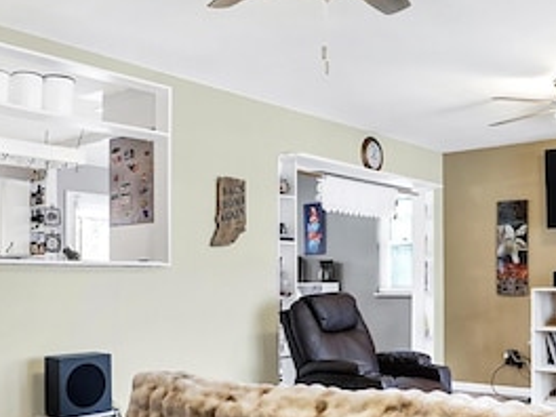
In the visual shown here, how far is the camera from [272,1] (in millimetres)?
3310

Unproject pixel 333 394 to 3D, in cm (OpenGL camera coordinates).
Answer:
(18, -60, -217)

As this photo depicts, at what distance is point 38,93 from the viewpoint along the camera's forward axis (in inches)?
147

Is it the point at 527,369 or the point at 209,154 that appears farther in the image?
the point at 527,369

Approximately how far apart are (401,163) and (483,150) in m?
0.92

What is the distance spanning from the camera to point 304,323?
4.41 meters

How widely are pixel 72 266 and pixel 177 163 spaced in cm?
98

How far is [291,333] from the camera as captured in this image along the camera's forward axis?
4346 millimetres

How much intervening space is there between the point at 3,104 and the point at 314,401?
236 cm

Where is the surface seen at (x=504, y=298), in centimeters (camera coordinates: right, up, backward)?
(214, -85, -639)

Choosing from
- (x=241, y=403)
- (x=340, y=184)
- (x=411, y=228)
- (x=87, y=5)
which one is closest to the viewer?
(x=241, y=403)

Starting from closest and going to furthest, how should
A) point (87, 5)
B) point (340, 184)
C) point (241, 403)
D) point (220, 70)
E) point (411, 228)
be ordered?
point (241, 403) < point (87, 5) < point (220, 70) < point (340, 184) < point (411, 228)

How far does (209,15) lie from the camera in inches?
138

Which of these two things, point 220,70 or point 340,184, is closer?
point 220,70

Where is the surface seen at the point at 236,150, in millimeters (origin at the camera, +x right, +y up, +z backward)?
(-276, 381, -4782)

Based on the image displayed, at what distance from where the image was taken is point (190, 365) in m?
4.35

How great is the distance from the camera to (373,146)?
6.00 metres

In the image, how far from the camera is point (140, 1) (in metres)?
3.34

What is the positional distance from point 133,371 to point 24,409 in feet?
2.36

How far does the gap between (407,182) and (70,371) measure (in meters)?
3.94

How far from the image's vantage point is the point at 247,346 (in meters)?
4.75

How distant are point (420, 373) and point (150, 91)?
8.30 feet

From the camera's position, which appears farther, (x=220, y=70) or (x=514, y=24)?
(x=220, y=70)
